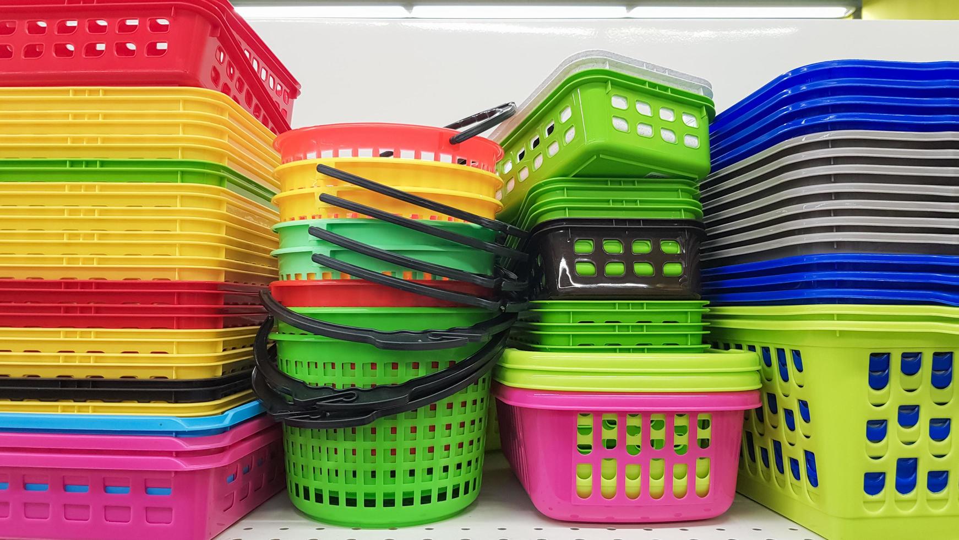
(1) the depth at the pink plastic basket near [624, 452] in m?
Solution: approx. 0.524 m
